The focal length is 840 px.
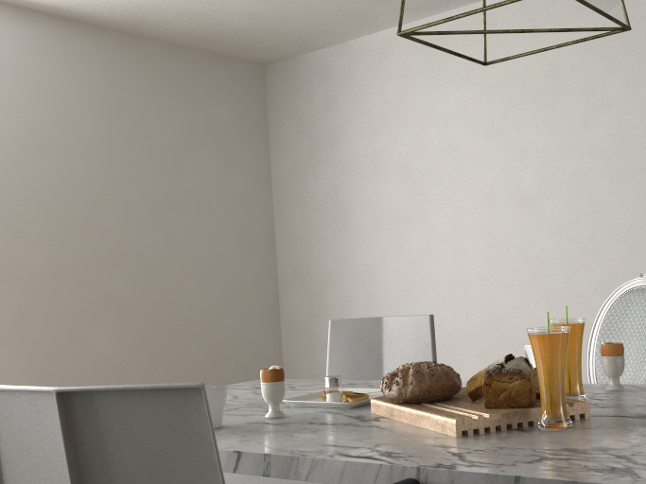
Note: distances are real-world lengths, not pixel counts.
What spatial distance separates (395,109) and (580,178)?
1251 mm

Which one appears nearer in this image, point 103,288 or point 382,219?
point 103,288

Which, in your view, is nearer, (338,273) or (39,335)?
(39,335)

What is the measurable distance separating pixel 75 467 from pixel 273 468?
1.31 feet

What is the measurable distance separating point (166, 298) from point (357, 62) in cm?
182

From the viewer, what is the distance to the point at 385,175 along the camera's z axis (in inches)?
197

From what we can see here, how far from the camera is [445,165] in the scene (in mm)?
4734

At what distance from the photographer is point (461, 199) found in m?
4.67

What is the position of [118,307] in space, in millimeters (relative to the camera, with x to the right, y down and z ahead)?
(-1107, 359, 4641)

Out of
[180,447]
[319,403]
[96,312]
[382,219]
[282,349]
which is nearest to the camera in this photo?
[180,447]

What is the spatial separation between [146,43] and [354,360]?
293cm

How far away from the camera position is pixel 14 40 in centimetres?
434

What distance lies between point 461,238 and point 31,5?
2.54 m

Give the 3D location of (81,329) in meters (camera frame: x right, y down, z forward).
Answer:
(-1.25, 0.46, 4.46)

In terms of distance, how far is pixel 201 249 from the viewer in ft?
16.8

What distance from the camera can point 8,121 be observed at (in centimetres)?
427

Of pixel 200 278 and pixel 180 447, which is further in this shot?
pixel 200 278

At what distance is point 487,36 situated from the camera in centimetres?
456

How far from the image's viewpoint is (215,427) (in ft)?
5.28

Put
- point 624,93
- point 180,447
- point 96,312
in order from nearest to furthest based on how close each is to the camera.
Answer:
point 180,447 → point 624,93 → point 96,312

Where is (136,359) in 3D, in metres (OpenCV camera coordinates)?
(-1.03, 0.65, 4.70)

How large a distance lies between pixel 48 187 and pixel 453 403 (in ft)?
11.1

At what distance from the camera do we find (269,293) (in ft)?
18.1
